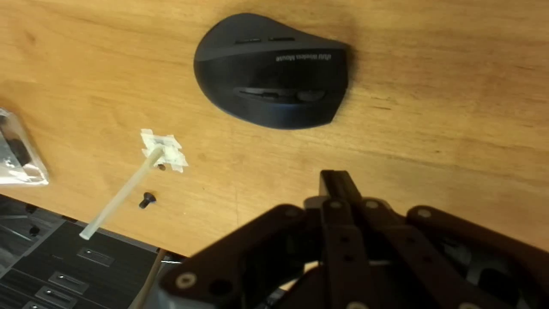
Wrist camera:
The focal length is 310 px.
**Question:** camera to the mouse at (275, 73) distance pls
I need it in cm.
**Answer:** 17.4 cm

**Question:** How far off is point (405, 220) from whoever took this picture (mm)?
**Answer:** 122 mm

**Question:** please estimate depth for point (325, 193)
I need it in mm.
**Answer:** 147 mm

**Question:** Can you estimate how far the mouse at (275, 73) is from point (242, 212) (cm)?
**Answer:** 18.6 cm

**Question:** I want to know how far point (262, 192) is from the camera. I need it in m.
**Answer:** 0.295 m

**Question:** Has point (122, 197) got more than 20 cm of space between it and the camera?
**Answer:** Yes

